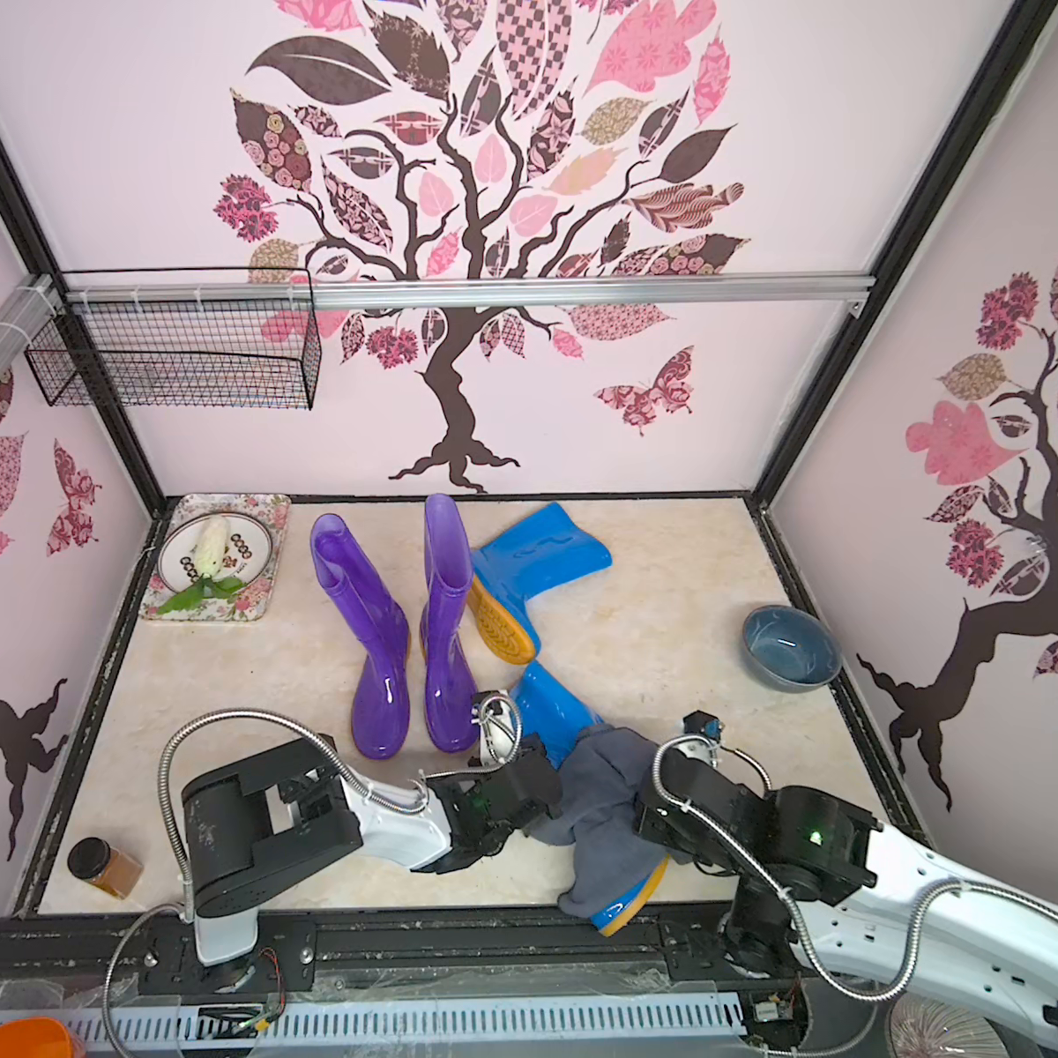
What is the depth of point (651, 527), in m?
1.181
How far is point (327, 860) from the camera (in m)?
0.461
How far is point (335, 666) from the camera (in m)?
0.996
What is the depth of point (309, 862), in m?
0.451
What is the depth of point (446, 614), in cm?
82.0
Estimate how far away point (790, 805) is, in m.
0.544
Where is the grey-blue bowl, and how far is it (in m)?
(786, 648), 1.008 m
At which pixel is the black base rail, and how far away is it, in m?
(514, 960), 0.761 m
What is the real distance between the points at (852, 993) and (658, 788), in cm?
18.5
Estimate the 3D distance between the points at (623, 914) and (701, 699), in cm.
36.6
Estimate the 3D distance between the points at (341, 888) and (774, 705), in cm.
67.5
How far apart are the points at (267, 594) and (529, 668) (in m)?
0.462
